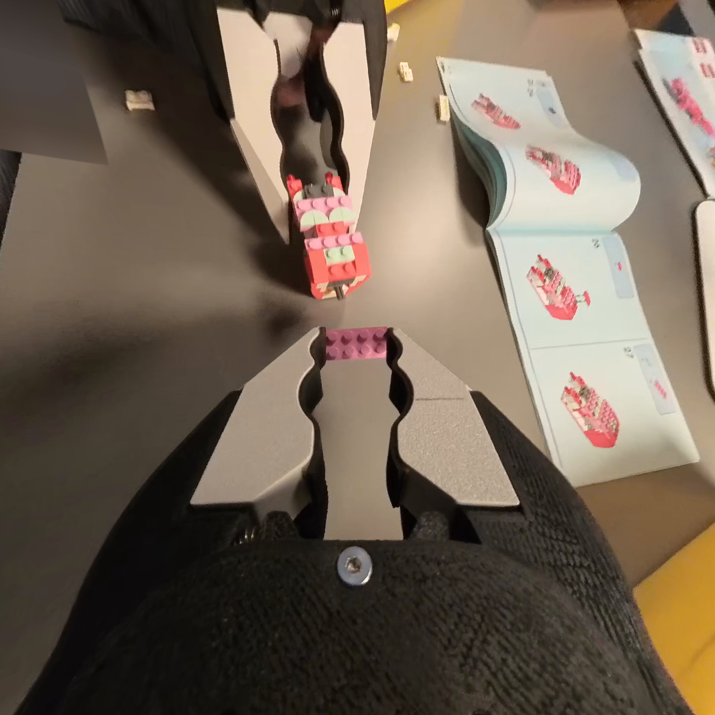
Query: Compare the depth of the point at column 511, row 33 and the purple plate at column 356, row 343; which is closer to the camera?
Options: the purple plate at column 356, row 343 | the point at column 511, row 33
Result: the purple plate at column 356, row 343
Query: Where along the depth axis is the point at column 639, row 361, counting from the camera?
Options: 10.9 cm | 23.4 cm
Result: 23.4 cm
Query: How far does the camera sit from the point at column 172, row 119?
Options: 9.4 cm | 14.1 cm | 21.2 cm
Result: 21.2 cm
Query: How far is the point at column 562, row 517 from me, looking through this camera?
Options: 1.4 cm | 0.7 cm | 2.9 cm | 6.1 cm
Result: 6.1 cm
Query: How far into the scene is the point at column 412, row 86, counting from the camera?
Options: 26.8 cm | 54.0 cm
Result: 26.8 cm
